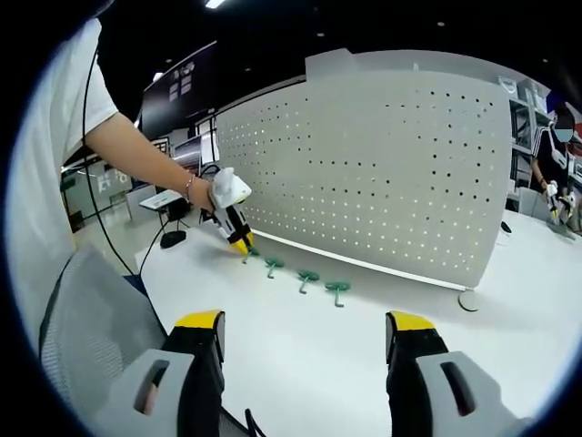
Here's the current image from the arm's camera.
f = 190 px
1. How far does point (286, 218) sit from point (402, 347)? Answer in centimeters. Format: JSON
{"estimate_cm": 41.7}
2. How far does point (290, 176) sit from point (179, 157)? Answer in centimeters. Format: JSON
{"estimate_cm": 81.3}
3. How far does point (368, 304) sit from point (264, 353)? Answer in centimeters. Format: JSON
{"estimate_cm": 18.0}
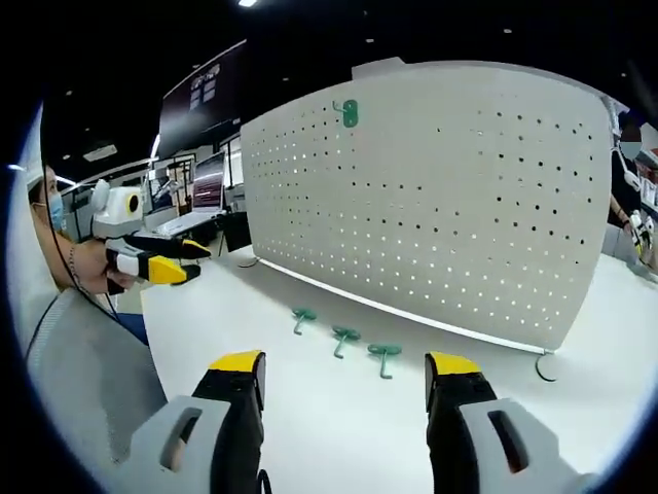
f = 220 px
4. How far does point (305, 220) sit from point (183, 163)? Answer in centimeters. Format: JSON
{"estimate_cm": 506.4}
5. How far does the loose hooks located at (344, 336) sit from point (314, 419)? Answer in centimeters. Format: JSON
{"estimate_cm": 13.4}
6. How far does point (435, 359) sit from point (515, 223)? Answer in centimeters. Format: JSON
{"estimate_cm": 21.3}
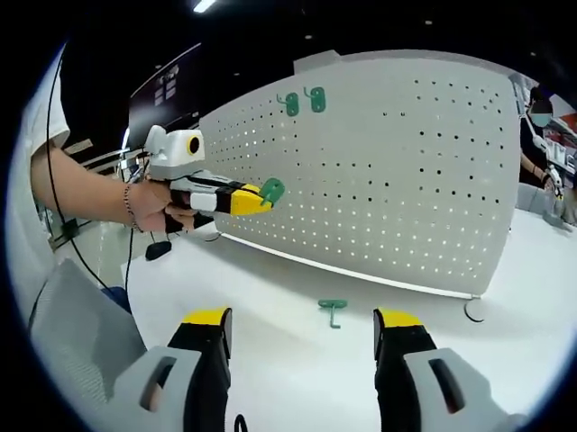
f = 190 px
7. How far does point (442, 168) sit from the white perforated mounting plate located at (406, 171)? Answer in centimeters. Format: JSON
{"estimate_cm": 5.5}
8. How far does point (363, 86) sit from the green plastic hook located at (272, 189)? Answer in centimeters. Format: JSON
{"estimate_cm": 20.2}
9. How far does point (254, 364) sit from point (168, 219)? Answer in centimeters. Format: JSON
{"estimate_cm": 23.5}
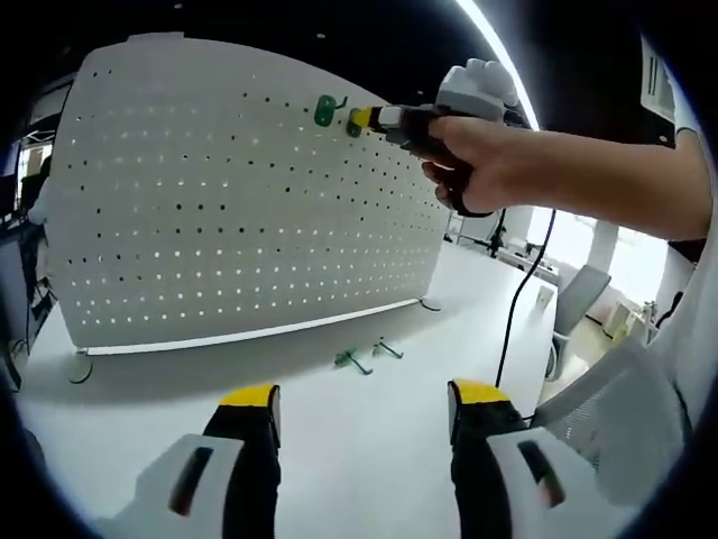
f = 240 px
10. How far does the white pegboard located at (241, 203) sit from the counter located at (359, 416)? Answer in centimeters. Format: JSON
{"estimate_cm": 27.0}
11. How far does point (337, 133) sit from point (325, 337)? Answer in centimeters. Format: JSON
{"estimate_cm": 29.8}
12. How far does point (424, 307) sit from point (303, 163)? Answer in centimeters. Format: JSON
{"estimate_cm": 42.1}
